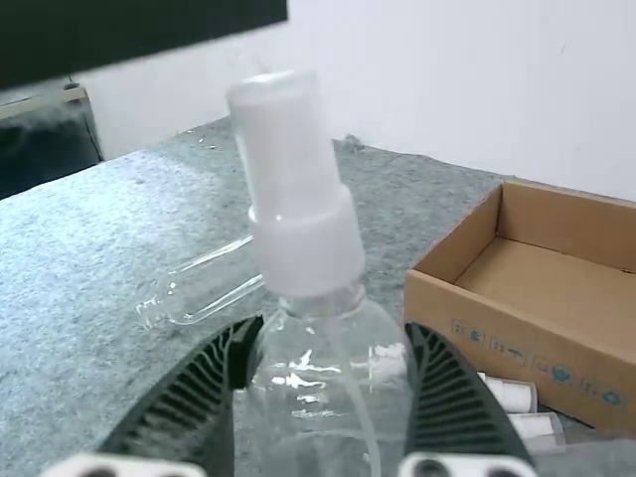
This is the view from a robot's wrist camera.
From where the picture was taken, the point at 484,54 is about 447 millimetres away.
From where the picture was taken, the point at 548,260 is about 346 millimetres away.
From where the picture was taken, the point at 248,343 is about 122 millimetres away.
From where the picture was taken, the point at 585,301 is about 306 millimetres away.
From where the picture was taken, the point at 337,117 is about 610 millimetres away.
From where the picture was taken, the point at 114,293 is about 365 millimetres away.
